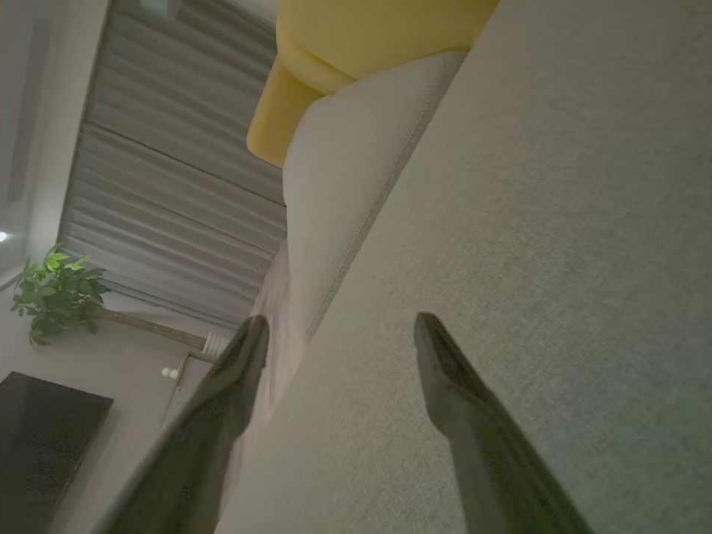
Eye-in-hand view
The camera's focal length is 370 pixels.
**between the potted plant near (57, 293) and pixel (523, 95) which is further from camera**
The potted plant near (57, 293).

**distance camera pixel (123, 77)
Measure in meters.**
3.158 meters from the camera.

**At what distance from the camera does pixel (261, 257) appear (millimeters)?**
Close to 3982 millimeters.

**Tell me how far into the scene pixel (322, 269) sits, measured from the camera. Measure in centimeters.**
65.7 centimeters from the camera.

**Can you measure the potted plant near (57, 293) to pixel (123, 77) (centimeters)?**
About 194.9 centimeters apart.

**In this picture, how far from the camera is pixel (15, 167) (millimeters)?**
It's 2937 millimeters away.

